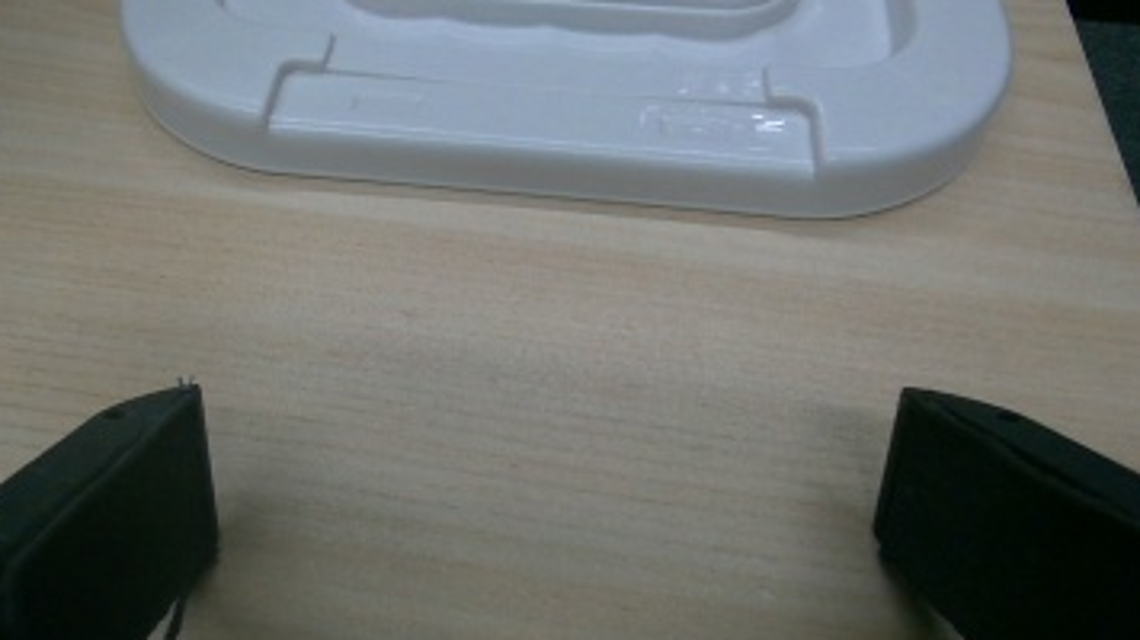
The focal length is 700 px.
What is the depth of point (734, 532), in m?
0.098
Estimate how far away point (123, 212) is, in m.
0.125
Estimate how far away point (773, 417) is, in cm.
10.6
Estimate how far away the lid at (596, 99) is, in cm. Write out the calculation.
Real span ≈ 15.3 cm
Edge pixels: (145, 99), (1000, 99)
Span in pixels = 1000 - 145 = 855 px
Depth = focal length · real span / span in pixels = 700 · 15.3 / 855 = 12.5 cm
